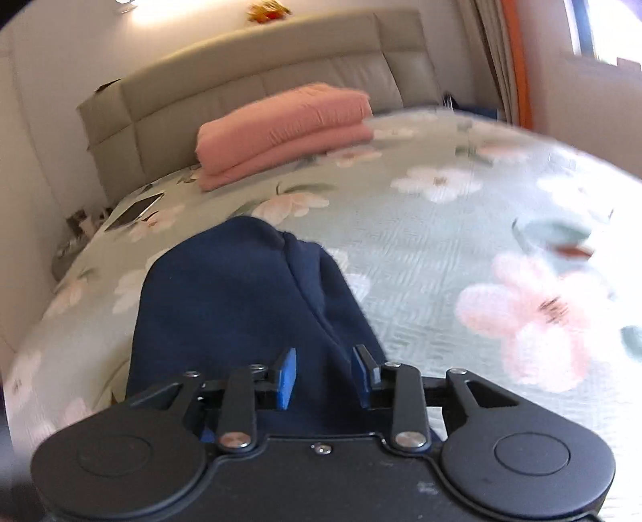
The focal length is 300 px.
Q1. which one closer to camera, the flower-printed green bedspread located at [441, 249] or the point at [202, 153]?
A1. The flower-printed green bedspread located at [441, 249]

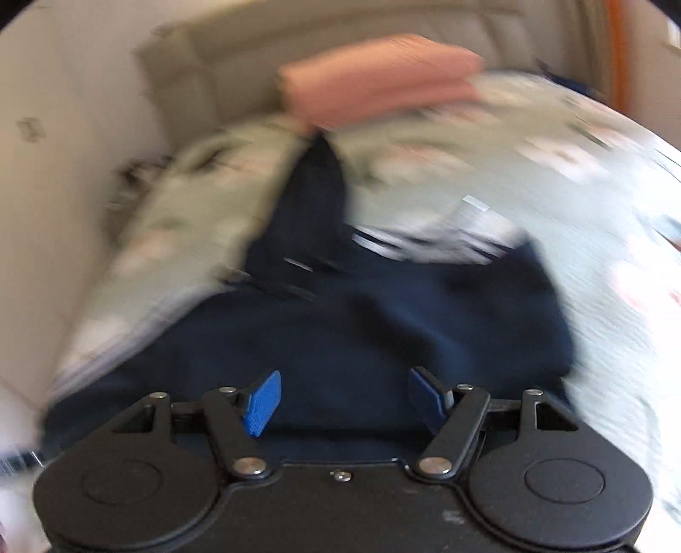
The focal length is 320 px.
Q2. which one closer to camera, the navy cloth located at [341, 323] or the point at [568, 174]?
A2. The navy cloth located at [341, 323]

